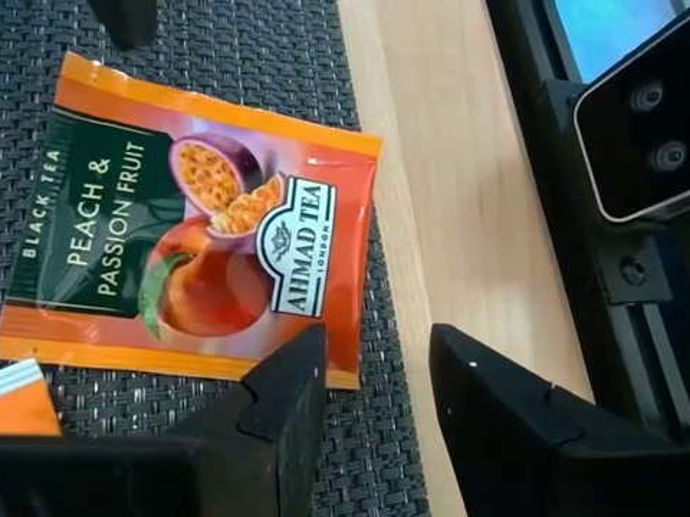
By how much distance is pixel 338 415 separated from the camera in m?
0.11

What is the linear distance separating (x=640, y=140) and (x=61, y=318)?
6.12 inches

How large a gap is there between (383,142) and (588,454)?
0.354 ft

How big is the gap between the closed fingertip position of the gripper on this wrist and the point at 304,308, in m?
0.02

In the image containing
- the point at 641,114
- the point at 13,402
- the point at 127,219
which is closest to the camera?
the point at 13,402

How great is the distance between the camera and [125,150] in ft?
0.38

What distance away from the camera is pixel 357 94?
0.480ft

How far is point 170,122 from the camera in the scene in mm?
121

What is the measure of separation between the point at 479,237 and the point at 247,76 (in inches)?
3.28

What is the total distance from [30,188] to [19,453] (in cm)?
9.2

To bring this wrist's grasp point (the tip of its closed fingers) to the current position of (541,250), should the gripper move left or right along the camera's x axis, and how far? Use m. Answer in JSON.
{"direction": "right", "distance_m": 0.056}

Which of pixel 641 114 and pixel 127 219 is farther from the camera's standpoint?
pixel 641 114

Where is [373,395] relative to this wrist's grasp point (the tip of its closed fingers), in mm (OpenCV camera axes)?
(2, 14, 6)

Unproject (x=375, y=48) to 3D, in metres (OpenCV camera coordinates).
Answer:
(0.010, -0.069, 0.155)

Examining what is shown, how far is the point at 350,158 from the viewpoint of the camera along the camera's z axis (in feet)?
0.45

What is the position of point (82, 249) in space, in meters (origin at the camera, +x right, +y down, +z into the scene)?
(-0.061, -0.002, 0.104)

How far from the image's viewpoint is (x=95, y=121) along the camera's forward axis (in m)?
0.11

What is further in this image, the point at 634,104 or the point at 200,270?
the point at 634,104

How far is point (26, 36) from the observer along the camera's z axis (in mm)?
119

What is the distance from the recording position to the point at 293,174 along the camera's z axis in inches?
5.05

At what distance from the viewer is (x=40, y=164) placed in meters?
0.11

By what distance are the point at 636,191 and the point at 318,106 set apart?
9.4 cm

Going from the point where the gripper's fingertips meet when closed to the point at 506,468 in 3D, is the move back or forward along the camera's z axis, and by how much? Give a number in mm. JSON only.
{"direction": "back", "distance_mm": 40}

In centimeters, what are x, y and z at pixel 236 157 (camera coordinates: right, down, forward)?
(-2.9, -2.7, 12.4)

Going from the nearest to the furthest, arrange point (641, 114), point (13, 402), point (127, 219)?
point (13, 402)
point (127, 219)
point (641, 114)

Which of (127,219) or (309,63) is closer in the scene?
(127,219)
